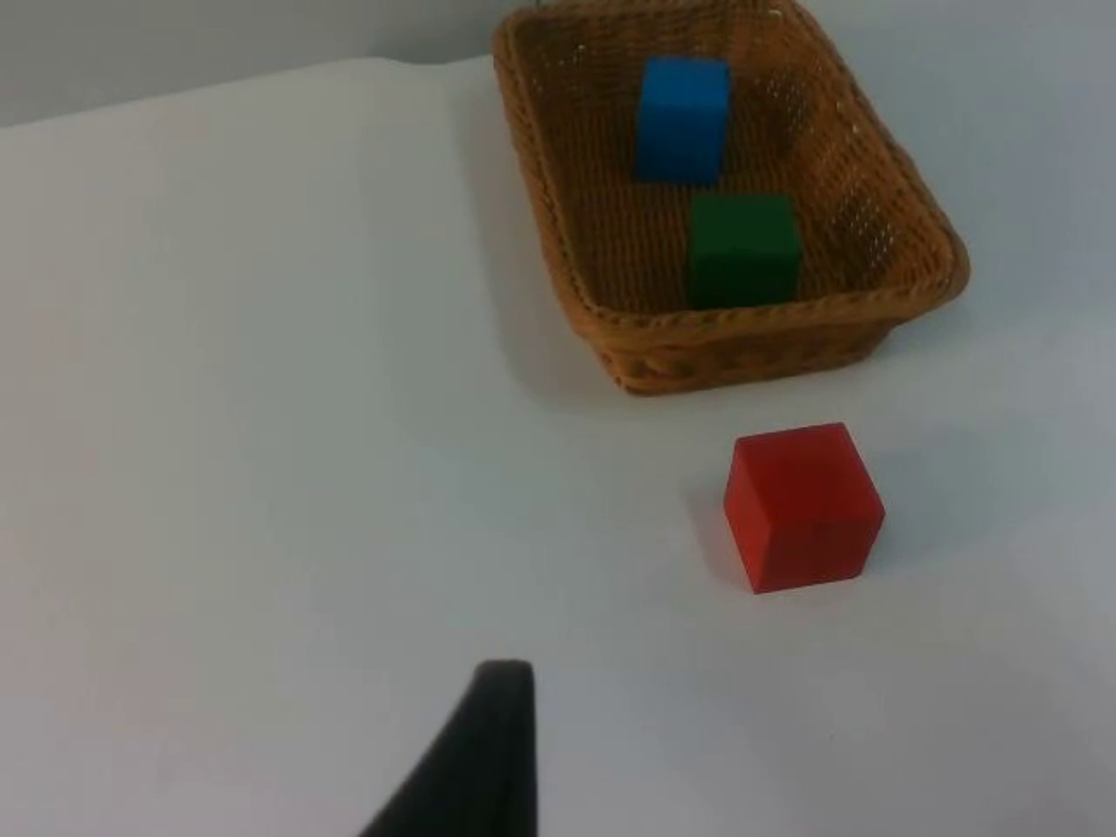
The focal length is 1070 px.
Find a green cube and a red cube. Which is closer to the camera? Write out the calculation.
Green cube: at (745, 250), depth ≈ 51.1 cm
Red cube: at (802, 506), depth ≈ 43.2 cm
Depths: 43.2 < 51.1
Closer: red cube
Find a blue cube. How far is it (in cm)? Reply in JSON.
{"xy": [680, 119], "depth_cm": 59.5}
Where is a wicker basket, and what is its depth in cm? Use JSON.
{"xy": [602, 333], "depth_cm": 47.4}
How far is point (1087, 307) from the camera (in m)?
0.582
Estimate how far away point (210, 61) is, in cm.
69.3
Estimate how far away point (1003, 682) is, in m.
0.436
